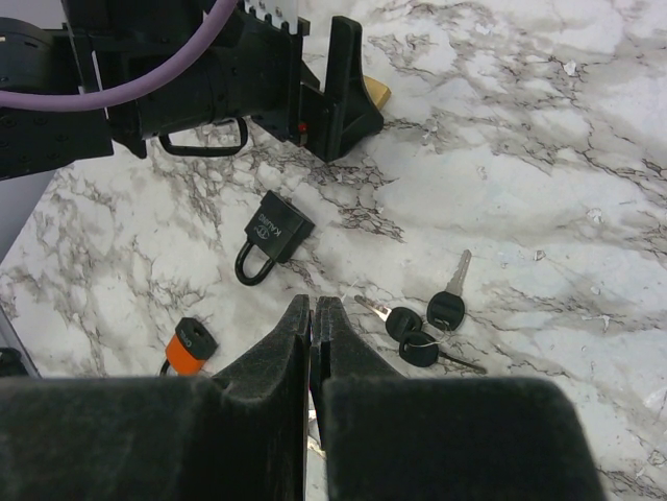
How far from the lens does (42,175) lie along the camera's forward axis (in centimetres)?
64.3

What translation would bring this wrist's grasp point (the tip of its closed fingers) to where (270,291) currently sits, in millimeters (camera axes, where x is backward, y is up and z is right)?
(-238, -19, -54)

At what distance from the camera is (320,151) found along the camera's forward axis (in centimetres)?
32.3

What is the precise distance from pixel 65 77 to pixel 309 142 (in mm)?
166

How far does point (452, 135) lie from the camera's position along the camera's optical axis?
34.4 centimetres

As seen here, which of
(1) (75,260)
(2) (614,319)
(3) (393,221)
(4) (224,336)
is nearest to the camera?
(2) (614,319)

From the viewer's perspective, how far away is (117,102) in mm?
207

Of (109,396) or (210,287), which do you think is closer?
(109,396)

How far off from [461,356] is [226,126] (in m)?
0.36

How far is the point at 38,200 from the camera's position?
0.66 m

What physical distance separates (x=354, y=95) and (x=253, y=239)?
0.15 m

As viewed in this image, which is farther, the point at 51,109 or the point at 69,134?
the point at 69,134

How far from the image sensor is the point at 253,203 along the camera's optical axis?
1.393 ft

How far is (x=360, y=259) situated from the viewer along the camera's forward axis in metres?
0.35

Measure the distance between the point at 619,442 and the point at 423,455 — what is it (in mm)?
289

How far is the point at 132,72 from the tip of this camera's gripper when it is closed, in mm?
174

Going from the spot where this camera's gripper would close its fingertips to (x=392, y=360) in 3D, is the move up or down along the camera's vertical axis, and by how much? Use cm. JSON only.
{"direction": "down", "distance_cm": 6.6}

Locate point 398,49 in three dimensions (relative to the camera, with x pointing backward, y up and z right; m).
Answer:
(-0.392, 0.195, 0.061)

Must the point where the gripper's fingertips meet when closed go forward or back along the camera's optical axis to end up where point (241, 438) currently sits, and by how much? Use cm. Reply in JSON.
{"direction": "back", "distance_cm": 10.7}

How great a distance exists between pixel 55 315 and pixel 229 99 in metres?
0.43

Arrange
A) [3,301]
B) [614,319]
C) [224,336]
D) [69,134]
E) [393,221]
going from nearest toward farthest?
[69,134]
[614,319]
[393,221]
[224,336]
[3,301]

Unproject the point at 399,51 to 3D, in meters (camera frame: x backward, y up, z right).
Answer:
(-0.391, 0.192, 0.062)

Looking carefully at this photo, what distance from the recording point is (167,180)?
497 millimetres

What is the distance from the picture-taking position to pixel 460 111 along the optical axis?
34.7 centimetres

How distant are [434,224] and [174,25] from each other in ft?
0.74

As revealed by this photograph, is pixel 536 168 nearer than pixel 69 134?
No

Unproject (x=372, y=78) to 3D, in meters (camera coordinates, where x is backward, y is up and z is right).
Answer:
(-0.377, 0.160, 0.034)
